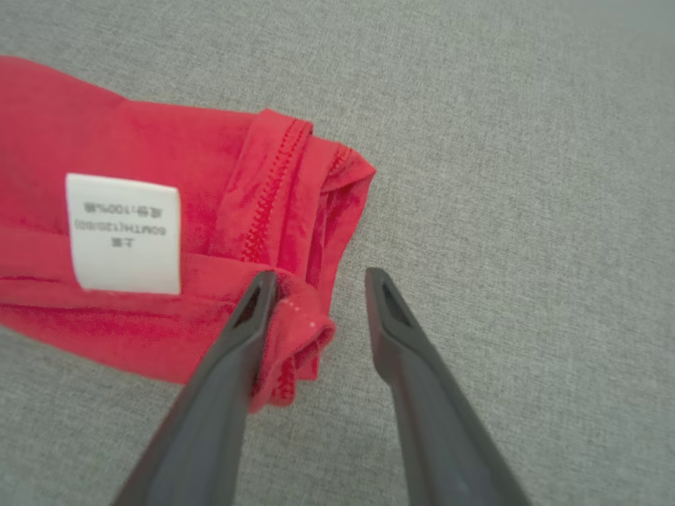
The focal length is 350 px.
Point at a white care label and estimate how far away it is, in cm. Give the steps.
Position in the image: (124, 234)
Edges: (70, 234), (179, 234)
Apparent size = 179 − 70 = 109 px
True size ≈ 2.7 cm
Depth = focal length × true size ÷ apparent size = 350 × 2.7 ÷ 109 = 8.7 cm
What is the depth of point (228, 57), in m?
0.170
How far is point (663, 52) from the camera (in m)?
0.241
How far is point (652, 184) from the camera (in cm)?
18.3
